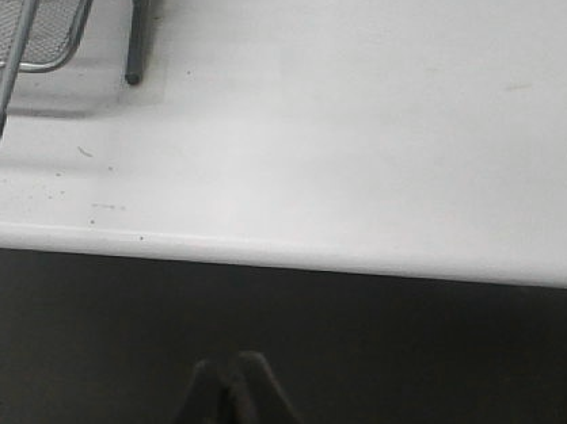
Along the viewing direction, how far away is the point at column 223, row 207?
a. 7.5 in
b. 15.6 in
b. 15.6 in
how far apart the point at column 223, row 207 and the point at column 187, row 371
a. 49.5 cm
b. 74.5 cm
b. 74.5 cm
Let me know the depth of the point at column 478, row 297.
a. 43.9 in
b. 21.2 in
a. 43.9 in
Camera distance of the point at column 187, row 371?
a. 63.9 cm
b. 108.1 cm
b. 108.1 cm
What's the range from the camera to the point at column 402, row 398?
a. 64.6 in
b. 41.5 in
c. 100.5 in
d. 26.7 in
b. 41.5 in
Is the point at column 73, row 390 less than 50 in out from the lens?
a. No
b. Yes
b. Yes
